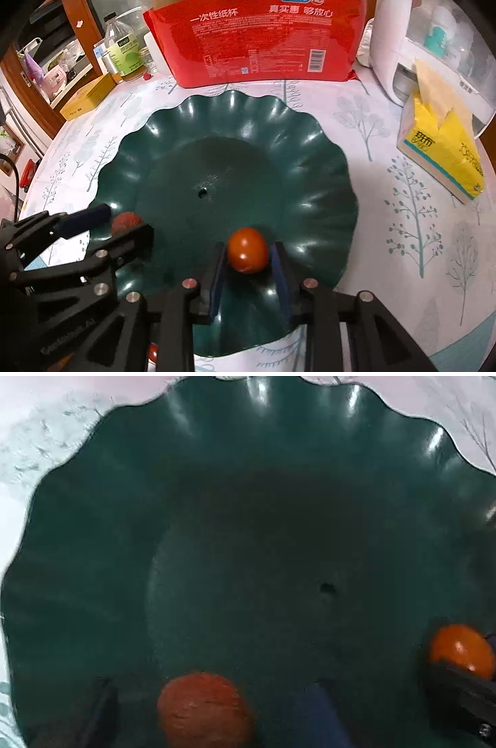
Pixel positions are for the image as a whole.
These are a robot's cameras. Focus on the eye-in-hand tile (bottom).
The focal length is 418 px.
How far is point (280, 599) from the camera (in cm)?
16.4
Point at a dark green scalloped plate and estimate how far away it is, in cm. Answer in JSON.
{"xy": [279, 503], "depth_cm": 18.4}
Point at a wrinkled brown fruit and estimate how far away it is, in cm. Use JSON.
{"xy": [206, 721], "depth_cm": 11.7}
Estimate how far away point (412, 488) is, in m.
0.193
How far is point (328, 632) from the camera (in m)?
0.159
